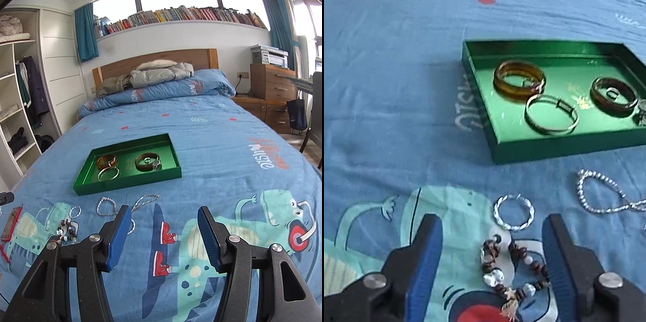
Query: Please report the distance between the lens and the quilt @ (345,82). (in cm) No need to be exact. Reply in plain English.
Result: About 41 centimeters.
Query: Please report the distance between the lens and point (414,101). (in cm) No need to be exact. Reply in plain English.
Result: About 39 centimeters.
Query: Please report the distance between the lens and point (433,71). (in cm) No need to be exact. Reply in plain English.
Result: About 44 centimeters.
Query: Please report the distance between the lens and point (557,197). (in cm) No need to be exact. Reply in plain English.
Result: About 32 centimeters.
